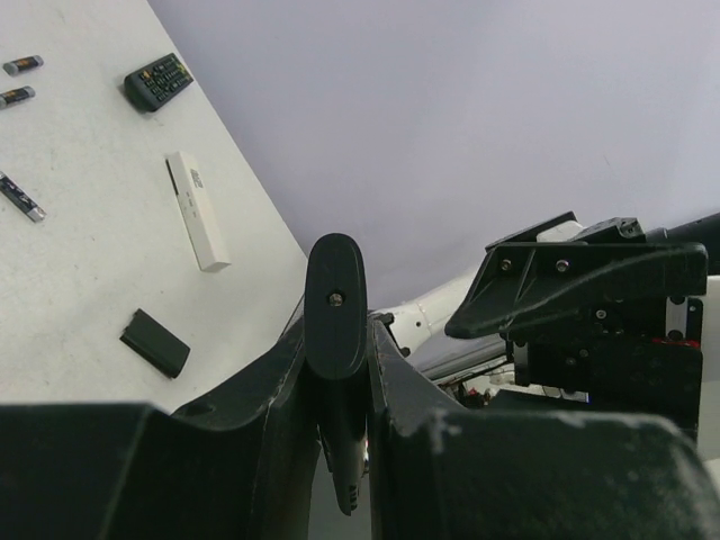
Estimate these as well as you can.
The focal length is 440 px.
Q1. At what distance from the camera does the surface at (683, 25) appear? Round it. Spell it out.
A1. sixty-five centimetres

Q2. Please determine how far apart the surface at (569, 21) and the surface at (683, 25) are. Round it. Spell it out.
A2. seventeen centimetres

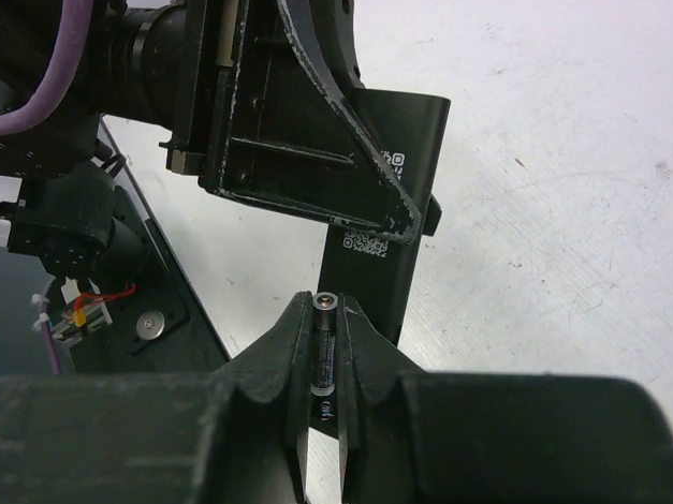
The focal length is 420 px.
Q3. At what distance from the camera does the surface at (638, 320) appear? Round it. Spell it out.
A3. thirty-five centimetres

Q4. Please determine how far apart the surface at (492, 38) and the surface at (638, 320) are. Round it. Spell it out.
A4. thirty-five centimetres

